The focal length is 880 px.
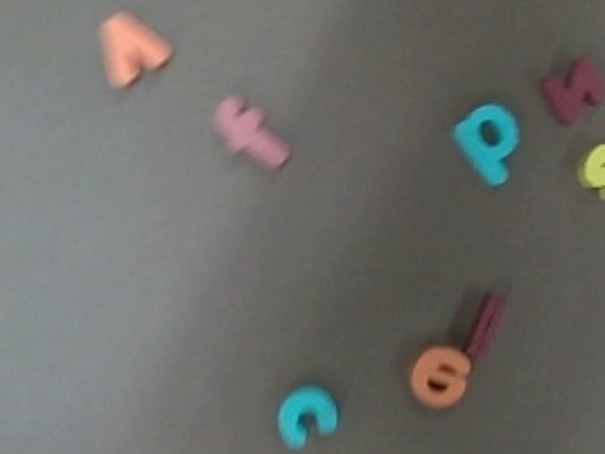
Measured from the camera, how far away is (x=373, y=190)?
38.1 centimetres

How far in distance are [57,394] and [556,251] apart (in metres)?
0.224

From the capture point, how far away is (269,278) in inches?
14.66

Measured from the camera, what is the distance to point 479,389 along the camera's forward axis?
15.08 inches

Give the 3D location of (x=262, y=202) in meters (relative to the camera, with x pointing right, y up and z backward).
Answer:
(-0.016, 0.009, -0.374)

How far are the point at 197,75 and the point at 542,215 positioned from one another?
0.161m

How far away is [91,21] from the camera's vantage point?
36.8 centimetres

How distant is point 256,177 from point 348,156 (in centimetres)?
4.0

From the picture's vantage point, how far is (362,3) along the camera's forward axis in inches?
15.12

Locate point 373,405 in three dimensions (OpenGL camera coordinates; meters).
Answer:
(0.031, -0.078, -0.375)

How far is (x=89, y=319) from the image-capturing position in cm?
36.1

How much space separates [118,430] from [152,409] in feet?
0.052

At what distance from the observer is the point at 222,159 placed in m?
0.372

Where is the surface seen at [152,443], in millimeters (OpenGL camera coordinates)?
(-62, -90, -361)

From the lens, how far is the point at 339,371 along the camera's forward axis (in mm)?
374

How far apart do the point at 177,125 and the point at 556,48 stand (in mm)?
171

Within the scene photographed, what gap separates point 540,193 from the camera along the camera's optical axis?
1.286 ft

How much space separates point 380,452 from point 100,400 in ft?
0.395
